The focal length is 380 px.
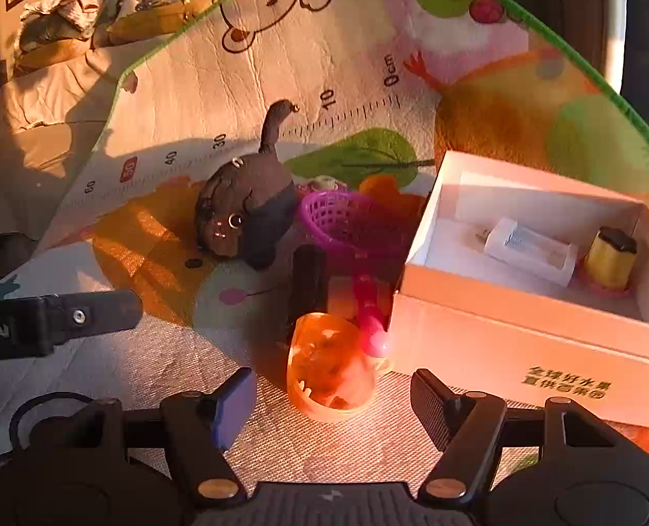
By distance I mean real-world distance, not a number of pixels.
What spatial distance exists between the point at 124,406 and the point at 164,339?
0.173ft

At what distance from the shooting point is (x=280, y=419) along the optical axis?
177mm

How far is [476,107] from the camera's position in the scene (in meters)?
0.401

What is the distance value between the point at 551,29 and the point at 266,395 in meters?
1.031

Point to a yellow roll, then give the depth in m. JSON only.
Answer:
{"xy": [611, 259], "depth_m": 0.244}

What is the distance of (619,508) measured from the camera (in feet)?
0.125

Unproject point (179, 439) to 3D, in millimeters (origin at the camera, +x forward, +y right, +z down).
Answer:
(69, -30, 36)

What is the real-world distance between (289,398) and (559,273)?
221mm

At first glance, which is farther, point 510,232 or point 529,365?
point 510,232

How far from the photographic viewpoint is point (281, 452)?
16.2cm

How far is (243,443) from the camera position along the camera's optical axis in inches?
6.48

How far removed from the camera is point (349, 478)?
0.494 ft

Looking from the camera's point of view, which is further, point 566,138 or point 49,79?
point 49,79

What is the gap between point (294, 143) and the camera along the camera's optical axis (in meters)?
0.530

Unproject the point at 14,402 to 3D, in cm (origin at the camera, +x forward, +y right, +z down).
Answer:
(16.5, -18.8, 8.1)

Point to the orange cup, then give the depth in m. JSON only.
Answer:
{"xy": [329, 367], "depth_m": 0.181}

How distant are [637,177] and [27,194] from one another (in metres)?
1.187

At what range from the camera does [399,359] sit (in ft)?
0.631

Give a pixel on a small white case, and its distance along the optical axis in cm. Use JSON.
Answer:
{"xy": [531, 248], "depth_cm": 28.4}

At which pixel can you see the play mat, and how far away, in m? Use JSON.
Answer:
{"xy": [275, 65], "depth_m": 0.542}
